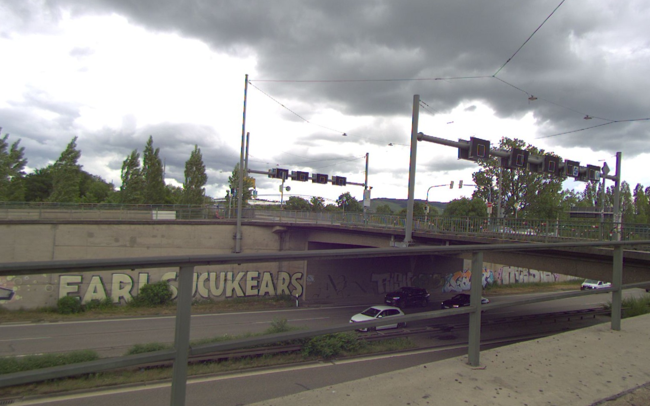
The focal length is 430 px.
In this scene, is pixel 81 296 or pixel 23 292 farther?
pixel 81 296

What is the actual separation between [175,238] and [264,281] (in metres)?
8.41

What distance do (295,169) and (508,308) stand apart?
31.3 m

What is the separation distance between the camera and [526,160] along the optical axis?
32504 mm

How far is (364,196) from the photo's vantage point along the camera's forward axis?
6427cm

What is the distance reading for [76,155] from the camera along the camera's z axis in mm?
38920

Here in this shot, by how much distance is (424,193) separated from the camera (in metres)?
61.4

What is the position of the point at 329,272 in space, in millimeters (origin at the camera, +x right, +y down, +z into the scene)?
(438, 6226, 39511)

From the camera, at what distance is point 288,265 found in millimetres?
37673

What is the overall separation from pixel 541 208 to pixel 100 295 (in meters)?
75.5

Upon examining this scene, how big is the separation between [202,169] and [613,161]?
39.2 m

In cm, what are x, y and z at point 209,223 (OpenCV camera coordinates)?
(-929, 162, 3393)

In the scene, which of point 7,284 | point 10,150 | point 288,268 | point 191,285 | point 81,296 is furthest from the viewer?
point 10,150

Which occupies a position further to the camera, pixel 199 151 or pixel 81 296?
pixel 199 151

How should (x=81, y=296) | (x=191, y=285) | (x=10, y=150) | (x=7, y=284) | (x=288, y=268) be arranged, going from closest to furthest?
(x=7, y=284), (x=81, y=296), (x=191, y=285), (x=288, y=268), (x=10, y=150)

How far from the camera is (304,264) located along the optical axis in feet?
126

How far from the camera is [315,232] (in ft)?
121

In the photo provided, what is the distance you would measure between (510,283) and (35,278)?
166 ft

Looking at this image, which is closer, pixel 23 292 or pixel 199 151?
pixel 23 292

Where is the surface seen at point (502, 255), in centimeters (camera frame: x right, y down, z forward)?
(903, 258, 2187)

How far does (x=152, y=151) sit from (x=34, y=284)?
2300 centimetres

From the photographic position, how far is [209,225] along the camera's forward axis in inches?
1337

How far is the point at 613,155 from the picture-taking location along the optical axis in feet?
128
